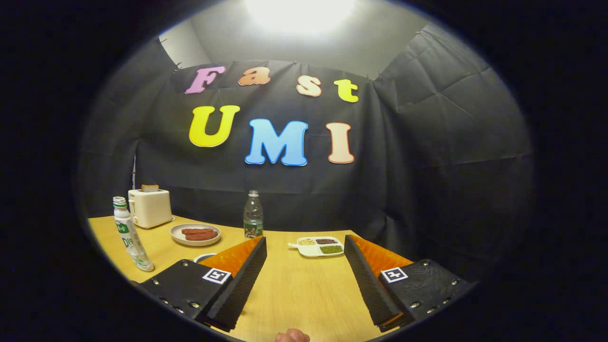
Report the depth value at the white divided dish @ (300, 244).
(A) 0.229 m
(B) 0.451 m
B
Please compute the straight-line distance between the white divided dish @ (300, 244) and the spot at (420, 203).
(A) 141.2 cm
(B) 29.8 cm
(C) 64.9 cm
C
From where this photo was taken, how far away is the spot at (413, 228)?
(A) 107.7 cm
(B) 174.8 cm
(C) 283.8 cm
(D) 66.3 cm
D
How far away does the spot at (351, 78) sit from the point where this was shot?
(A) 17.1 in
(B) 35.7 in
B
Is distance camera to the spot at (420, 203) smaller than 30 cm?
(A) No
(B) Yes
A
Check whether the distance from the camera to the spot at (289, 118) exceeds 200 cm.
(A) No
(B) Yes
A
